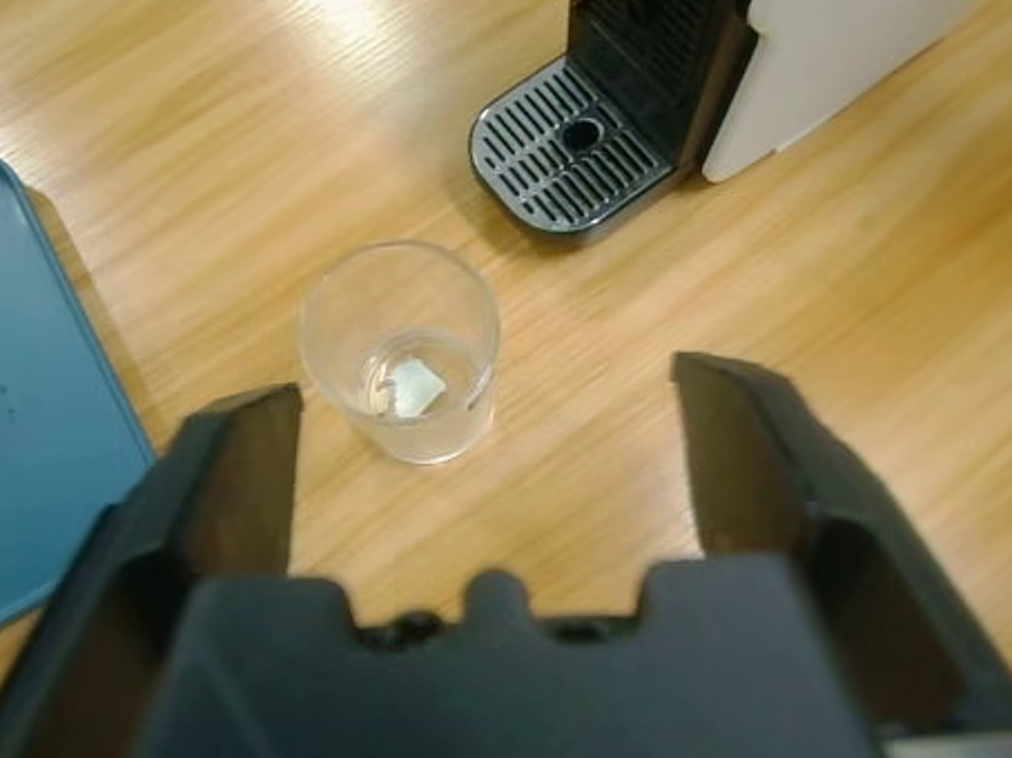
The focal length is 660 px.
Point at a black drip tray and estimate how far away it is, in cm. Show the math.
Position in the image: (558, 150)
Endpoints: (506, 208), (616, 106)
Apparent span = sqrt((616 - 506)^2 + (208 - 106)^2) = 150 px
Actual span: about 7.3 cm
Depth = focal length * actual span / apparent span = 660 * 7.3 / 150 = 32.1 cm
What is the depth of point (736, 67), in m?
0.254
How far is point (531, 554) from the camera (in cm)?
29.5
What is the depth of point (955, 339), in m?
0.311
